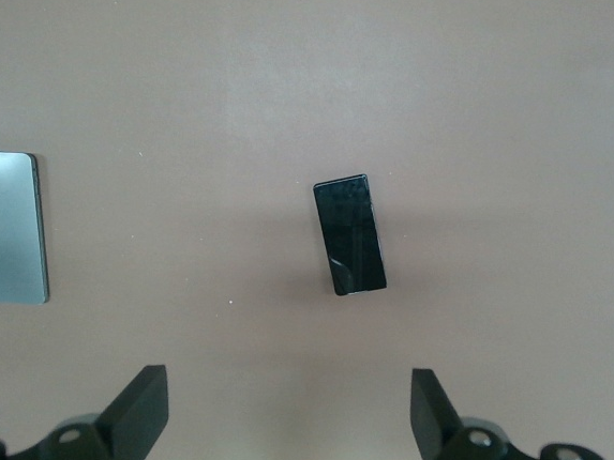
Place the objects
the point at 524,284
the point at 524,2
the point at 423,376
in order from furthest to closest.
1. the point at 524,284
2. the point at 524,2
3. the point at 423,376

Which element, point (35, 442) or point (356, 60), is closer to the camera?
point (356, 60)

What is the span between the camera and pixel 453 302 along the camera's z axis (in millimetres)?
570

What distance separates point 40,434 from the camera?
2.134ft

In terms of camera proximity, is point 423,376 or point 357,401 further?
point 357,401

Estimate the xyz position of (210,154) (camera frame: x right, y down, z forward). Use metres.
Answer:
(-0.127, -0.100, 0.550)

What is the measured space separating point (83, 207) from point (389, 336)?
1.514 ft

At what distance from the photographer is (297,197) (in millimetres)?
554

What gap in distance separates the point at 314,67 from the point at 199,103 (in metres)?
0.154

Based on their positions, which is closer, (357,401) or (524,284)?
(524,284)

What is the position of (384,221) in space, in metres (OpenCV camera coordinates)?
(0.104, -0.011, 0.554)

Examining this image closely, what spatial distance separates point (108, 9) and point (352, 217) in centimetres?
40.5

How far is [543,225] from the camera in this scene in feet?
1.773

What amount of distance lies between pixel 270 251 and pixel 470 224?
27.3 cm

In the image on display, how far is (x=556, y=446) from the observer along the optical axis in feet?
0.321

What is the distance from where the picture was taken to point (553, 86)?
505 mm

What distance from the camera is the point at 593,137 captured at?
514 millimetres

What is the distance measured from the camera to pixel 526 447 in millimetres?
606

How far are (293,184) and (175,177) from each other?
0.158m

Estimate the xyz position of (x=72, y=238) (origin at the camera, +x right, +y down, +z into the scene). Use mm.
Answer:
(-326, 11, 584)

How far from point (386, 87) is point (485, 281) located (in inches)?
11.60

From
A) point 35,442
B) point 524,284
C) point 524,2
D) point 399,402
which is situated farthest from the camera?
point 35,442

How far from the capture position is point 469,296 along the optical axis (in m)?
0.567
